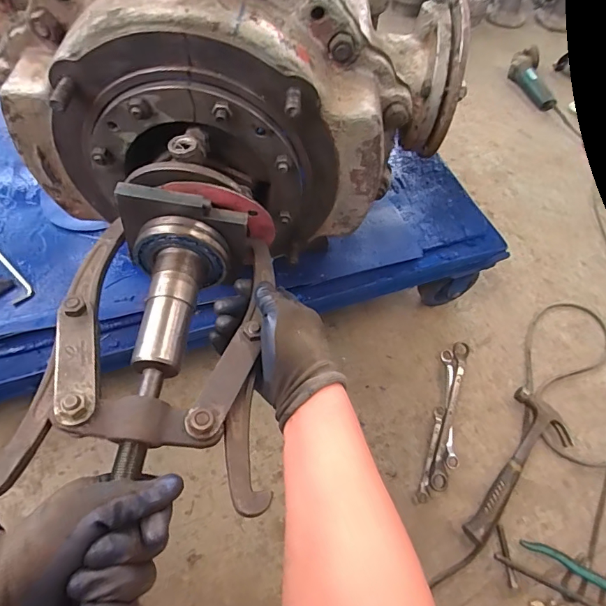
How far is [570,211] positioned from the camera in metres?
1.218

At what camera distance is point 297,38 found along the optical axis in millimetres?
425

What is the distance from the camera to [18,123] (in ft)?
1.526

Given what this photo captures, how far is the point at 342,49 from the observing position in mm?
447

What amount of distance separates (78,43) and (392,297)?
77.9 cm

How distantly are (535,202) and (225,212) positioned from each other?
1.125 meters

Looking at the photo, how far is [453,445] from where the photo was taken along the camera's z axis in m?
0.827

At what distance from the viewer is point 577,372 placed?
939 millimetres

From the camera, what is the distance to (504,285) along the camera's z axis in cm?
105.5

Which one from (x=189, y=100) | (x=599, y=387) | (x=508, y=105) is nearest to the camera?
(x=189, y=100)

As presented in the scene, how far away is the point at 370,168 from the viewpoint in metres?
0.506

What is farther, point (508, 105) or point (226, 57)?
point (508, 105)

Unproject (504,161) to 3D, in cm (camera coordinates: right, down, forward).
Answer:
(63.9, -44.9, 132.2)

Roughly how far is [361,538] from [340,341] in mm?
657

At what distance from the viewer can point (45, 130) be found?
1.543 feet

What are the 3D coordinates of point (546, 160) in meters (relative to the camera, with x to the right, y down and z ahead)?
(0.772, -0.453, 1.323)

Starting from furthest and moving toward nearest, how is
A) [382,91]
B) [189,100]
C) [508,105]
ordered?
[508,105]
[382,91]
[189,100]

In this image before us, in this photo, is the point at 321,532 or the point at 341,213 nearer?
the point at 321,532

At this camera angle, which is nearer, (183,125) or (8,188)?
(183,125)

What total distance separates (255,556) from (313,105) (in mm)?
702

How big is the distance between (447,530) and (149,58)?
839mm

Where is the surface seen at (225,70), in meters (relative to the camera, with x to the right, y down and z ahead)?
(-0.075, -0.227, 0.406)

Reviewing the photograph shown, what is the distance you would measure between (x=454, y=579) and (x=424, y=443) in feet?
0.742
